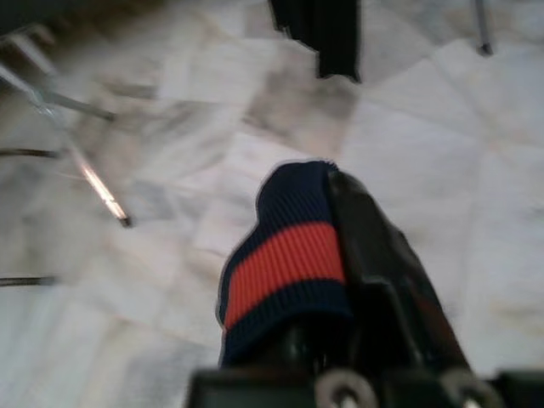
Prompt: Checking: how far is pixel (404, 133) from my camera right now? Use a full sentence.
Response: The z-distance from the camera to pixel (404, 133) is 84.5 centimeters.

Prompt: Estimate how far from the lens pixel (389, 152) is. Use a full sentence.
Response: Relative to the camera, pixel (389, 152) sits at a depth of 83.0 centimeters.

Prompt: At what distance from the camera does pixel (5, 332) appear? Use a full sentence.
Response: Pixel (5, 332) sits 84.3 centimeters from the camera.

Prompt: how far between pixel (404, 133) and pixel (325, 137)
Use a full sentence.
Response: The 3D distance between pixel (404, 133) and pixel (325, 137) comes to 19.2 centimeters.

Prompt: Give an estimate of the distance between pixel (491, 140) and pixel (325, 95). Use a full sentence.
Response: A string stretched from pixel (491, 140) to pixel (325, 95) would measure 42.7 centimeters.

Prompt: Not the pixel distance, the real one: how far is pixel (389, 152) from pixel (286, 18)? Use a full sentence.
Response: Pixel (389, 152) and pixel (286, 18) sit about 42.2 centimeters from each other.

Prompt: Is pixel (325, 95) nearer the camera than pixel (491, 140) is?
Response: no

